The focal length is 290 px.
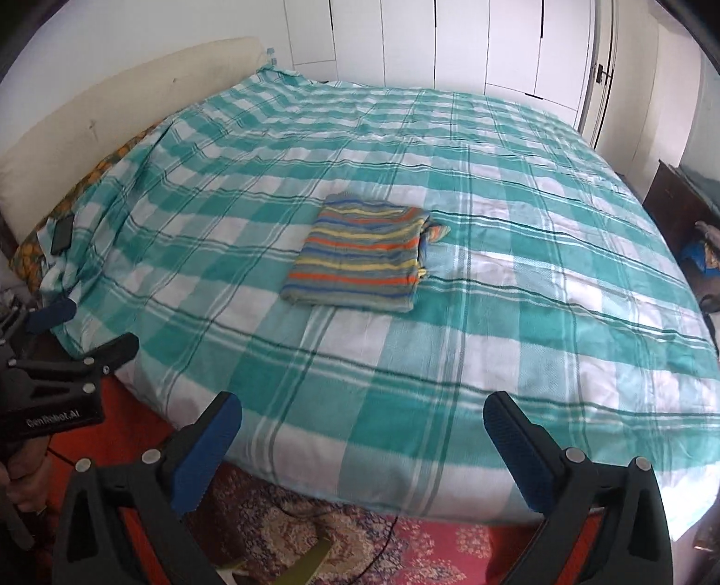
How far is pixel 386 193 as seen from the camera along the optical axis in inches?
22.71

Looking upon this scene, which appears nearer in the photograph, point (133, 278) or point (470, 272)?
point (470, 272)

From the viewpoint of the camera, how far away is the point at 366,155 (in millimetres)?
710

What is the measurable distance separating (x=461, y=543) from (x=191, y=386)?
28.14 inches

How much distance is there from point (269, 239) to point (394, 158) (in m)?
0.397

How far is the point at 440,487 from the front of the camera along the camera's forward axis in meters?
0.221

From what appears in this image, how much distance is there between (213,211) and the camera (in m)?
0.596

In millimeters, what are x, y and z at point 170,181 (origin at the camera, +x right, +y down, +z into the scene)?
(-556, -337, 666)

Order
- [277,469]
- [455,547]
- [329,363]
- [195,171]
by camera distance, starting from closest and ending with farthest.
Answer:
[277,469]
[329,363]
[455,547]
[195,171]

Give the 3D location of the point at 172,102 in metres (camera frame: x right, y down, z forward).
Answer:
(-0.770, -0.807, 0.802)

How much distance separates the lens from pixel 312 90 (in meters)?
1.349

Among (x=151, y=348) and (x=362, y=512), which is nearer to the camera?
(x=151, y=348)

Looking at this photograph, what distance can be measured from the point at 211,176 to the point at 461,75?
198.0 centimetres

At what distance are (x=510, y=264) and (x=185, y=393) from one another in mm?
519

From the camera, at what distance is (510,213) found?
502 millimetres

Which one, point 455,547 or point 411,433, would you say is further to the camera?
point 455,547

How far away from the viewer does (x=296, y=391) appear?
30.7cm

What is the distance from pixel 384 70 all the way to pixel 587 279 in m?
2.209

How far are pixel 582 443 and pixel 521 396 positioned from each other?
104 millimetres

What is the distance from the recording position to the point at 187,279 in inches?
18.10

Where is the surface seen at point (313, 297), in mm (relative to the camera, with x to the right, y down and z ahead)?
(-64, 7, 397)

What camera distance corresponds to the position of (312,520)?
54.8 cm

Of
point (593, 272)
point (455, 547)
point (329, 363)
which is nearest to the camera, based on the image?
point (329, 363)
